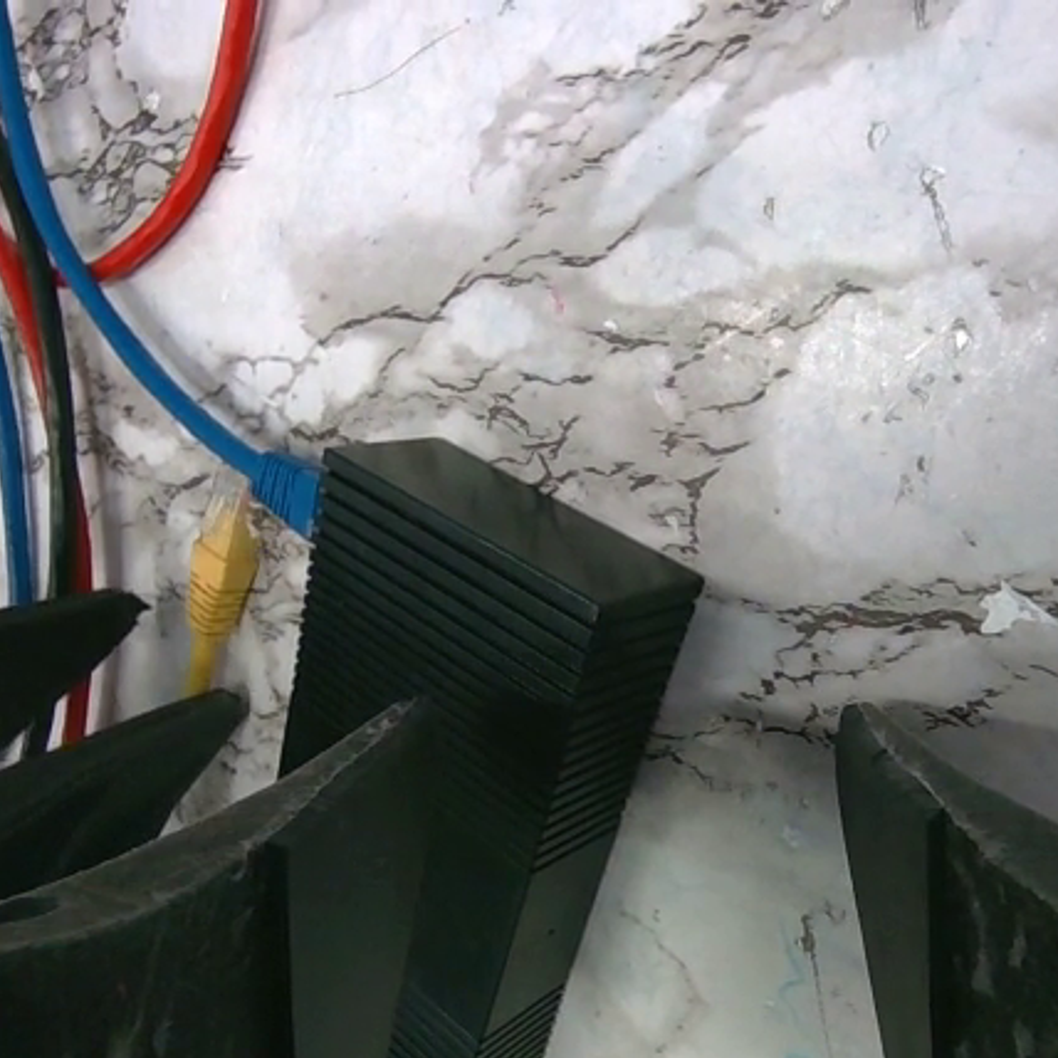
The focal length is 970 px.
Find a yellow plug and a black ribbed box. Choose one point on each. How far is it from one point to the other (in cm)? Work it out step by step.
Yellow plug: pixel (228, 545), depth ~ 22.7 cm
Black ribbed box: pixel (470, 594), depth ~ 15.5 cm
Gap in the image plane ~ 7.3 cm
Depth gap = 22.7 - 15.5 = 7.2 cm
Total distance = sqrt(gap in the image plane**2 + depth gap**2) = sqrt(7.3**2 + 7.2**2) = 10.3 cm
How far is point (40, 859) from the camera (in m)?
0.204
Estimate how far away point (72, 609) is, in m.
0.237
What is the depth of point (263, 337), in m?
0.218
